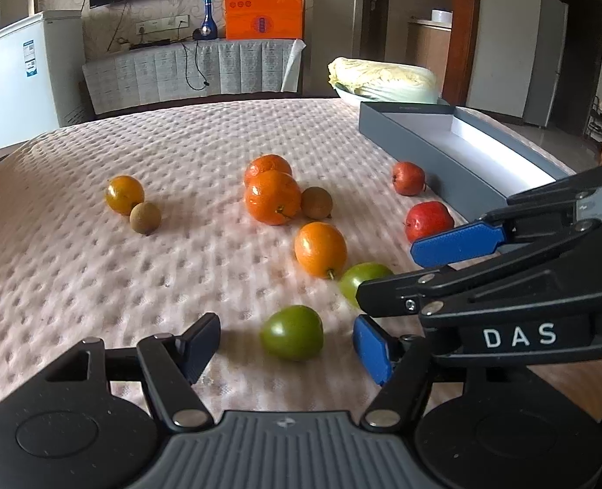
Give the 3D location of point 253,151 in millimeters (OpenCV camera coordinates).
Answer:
(-52, -103, 350)

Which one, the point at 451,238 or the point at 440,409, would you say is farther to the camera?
the point at 451,238

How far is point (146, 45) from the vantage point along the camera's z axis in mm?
1594

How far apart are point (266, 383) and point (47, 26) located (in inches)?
72.94

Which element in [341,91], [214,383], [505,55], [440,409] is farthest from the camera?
[505,55]

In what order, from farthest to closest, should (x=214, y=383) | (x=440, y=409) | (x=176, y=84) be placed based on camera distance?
(x=176, y=84), (x=214, y=383), (x=440, y=409)

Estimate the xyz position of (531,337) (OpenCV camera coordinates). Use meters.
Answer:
(0.058, 0.023, 0.064)

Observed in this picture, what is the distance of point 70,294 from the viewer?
172 mm

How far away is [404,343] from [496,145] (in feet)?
1.30

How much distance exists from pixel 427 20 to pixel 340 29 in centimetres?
182.5

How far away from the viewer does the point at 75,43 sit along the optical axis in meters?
1.29

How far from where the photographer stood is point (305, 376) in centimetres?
14.6

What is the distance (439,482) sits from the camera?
41 mm

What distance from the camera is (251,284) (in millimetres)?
193

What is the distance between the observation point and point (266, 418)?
60 millimetres

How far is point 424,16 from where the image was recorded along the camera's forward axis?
2794mm

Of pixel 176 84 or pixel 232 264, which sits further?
pixel 176 84

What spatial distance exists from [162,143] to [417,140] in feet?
0.97

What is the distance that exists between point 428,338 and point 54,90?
1857 mm

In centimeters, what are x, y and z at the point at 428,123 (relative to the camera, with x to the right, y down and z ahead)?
(18.8, -17.8, 43.2)

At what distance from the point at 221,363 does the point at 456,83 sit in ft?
9.56

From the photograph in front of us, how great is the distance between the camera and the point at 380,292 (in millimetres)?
149

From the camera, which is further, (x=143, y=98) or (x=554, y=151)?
(x=554, y=151)
